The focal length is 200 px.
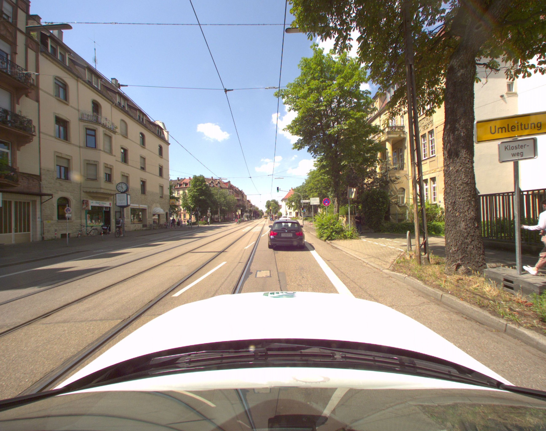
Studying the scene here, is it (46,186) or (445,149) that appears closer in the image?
(445,149)

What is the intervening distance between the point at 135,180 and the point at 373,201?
29.6 m

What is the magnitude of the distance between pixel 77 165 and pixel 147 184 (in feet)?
37.2

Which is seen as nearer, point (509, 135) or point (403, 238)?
point (509, 135)

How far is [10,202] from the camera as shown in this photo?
14361 millimetres

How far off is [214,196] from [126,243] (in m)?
46.4

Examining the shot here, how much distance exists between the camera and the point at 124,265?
705 centimetres

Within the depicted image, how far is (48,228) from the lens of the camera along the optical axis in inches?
648

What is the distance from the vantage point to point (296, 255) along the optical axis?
823 cm

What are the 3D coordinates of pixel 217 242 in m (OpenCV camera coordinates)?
(-3.86, 1.77, 13.20)

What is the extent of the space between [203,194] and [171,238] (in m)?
38.4

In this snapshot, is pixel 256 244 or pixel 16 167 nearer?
pixel 256 244

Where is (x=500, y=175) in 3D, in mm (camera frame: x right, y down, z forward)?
(17599, -2993, 16099)

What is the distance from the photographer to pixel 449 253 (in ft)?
14.7

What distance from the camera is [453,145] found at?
451 cm

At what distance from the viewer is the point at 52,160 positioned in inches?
671

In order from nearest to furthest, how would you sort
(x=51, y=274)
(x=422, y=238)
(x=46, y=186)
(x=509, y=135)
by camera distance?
(x=509, y=135) → (x=422, y=238) → (x=51, y=274) → (x=46, y=186)

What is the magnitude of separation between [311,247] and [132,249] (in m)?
10.1

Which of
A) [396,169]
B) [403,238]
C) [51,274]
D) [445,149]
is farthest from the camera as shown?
[396,169]

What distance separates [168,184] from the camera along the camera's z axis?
3717 centimetres

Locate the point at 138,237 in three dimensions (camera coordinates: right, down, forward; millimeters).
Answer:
(-13400, 2240, 19751)

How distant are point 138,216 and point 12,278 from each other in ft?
89.0

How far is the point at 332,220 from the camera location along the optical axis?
13.8 meters
